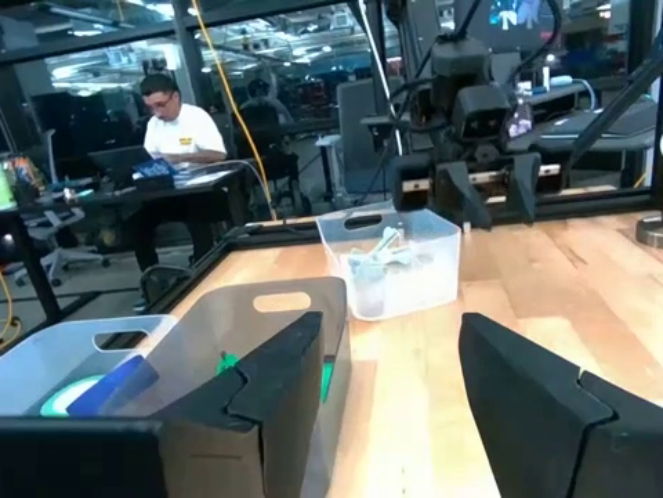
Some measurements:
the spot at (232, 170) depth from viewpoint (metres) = 2.23
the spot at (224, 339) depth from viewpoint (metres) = 0.44
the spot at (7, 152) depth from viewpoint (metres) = 3.65
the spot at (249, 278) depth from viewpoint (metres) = 0.69
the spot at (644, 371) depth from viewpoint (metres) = 0.35
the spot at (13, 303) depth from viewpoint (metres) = 3.30
